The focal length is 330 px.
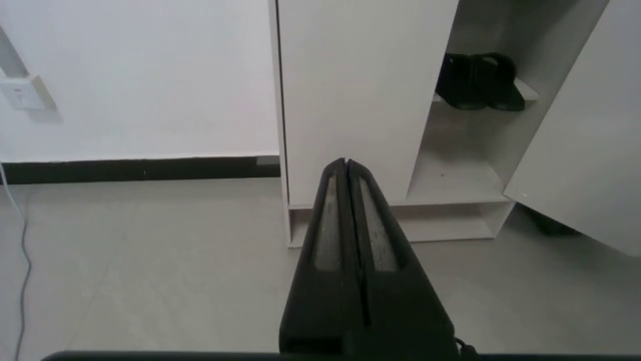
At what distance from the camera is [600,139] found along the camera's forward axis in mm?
508

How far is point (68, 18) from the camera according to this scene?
0.610 meters

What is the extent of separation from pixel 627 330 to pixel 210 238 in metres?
0.863

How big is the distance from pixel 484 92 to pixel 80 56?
2.560 ft

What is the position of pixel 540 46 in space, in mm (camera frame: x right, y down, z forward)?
(393, -245, 571)

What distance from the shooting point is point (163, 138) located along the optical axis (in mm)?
793

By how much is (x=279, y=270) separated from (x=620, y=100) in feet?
2.106

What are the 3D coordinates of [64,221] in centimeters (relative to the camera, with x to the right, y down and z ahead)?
(-60.8, 8.7, 77.3)

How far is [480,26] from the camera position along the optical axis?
2.206 ft

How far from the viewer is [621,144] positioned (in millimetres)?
492

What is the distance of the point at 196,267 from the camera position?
27.12 inches

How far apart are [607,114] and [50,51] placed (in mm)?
999

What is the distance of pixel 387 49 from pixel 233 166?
542mm

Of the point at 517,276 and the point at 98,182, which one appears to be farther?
the point at 98,182

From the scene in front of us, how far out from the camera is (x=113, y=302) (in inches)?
24.96

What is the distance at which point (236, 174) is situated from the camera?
2.866ft

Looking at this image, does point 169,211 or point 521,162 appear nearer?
point 521,162

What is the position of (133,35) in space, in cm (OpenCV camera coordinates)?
(-36.5, -29.4, 63.8)

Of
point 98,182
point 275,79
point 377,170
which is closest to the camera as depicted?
point 275,79

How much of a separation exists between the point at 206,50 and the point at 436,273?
0.667m

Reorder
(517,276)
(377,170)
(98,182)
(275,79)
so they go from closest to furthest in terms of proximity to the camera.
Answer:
(275,79)
(377,170)
(517,276)
(98,182)

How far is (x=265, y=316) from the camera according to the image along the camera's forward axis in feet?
2.039

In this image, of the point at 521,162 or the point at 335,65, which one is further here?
the point at 521,162
